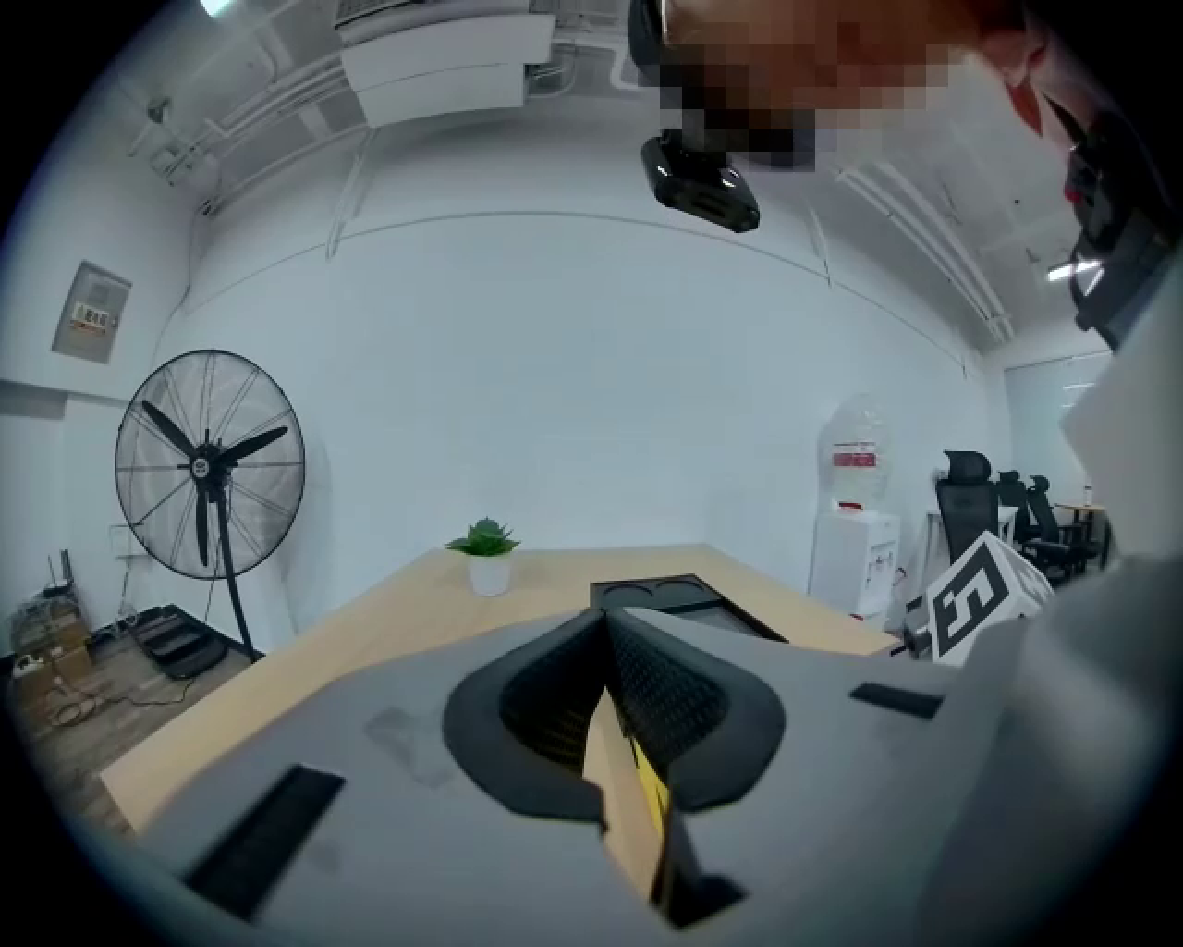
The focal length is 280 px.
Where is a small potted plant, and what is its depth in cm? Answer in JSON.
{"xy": [487, 544], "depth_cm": 53.7}
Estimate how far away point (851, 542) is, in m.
0.872
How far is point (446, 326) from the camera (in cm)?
86.6
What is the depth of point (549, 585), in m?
0.621
